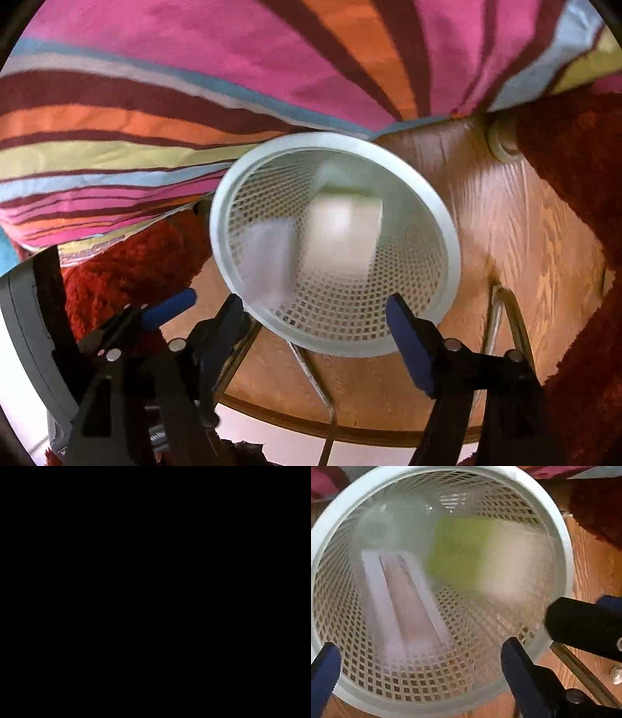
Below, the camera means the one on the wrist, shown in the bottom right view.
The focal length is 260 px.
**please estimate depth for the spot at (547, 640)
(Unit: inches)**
10.7 in

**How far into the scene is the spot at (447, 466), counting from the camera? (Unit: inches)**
6.7 in

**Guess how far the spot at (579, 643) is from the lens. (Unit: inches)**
3.8 in

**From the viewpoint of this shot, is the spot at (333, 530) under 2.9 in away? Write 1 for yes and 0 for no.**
0

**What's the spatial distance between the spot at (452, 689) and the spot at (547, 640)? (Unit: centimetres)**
11.5 cm

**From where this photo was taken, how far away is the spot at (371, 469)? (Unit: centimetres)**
15.1 cm

